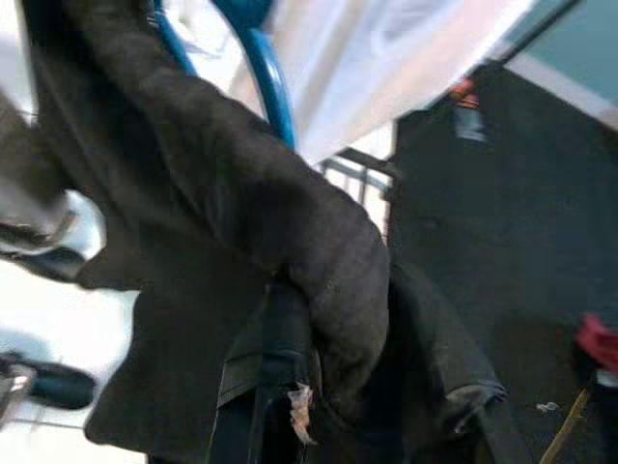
The spot at (x=339, y=276) is at a depth of 8cm.
The distance from the camera to the spot at (x=338, y=236) comes out to 8cm.
The estimated distance from the spot at (x=355, y=207) to the spot at (x=338, y=236) is 1cm.
The camera sees the spot at (x=321, y=351) at a depth of 8cm.
From where the picture was taken, the spot at (x=328, y=290) is about 8cm away.
Along the camera's viewing axis, the spot at (x=293, y=315) is 7cm out.
The distance between the lens and the spot at (x=355, y=207) is 9cm.
The z-distance from the camera to the spot at (x=342, y=227) is 8cm.
